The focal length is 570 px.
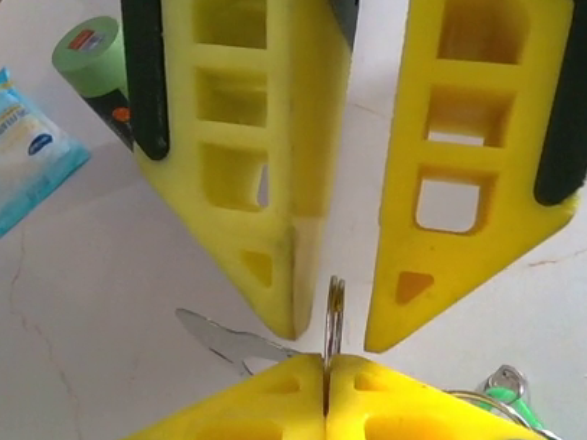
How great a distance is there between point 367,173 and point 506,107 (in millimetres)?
288

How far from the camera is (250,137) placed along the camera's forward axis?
0.264 feet

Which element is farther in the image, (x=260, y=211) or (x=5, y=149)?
(x=5, y=149)

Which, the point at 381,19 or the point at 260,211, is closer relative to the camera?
the point at 260,211

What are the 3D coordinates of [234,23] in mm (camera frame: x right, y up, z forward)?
(-9, 29, 83)

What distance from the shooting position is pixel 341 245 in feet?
1.117

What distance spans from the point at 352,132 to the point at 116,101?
156 mm

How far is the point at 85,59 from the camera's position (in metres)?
0.342

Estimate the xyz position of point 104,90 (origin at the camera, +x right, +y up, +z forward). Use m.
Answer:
(-0.118, 0.082, 0.355)

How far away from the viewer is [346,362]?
8.8cm

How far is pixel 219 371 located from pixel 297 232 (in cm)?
25.7

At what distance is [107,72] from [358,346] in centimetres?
22.1

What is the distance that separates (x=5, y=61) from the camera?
0.590 m

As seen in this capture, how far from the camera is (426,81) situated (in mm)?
72

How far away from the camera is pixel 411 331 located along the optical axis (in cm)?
8.6

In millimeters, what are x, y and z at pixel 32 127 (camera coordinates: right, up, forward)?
(-221, 79, 485)

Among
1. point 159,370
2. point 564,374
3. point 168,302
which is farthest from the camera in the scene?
point 168,302

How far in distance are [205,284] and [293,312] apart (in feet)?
0.907

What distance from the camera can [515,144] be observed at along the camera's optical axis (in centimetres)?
7.2

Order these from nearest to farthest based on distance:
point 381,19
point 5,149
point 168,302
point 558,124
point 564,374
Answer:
point 558,124 → point 564,374 → point 168,302 → point 381,19 → point 5,149

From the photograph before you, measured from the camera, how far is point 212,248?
89mm

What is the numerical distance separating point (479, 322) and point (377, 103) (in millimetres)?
170

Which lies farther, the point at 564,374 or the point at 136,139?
the point at 564,374
